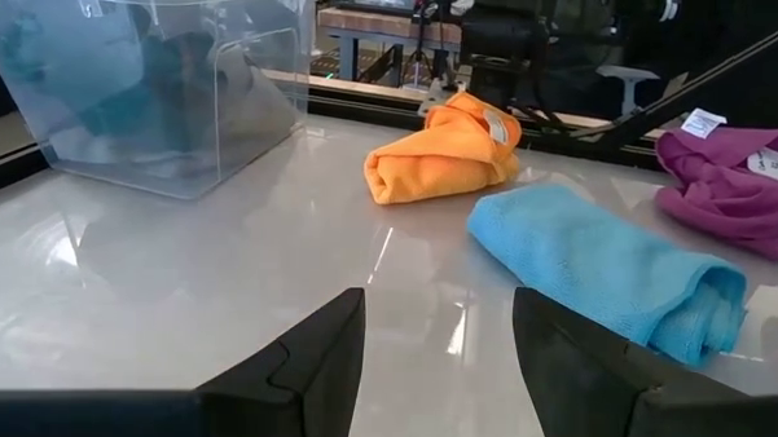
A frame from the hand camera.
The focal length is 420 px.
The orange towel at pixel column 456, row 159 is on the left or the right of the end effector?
Right.
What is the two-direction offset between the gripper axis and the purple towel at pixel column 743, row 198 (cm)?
25.7 centimetres right / 2.8 centimetres down.
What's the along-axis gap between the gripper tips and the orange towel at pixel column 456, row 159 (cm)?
25.9 centimetres.
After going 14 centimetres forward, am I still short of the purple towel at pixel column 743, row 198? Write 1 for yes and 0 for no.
1
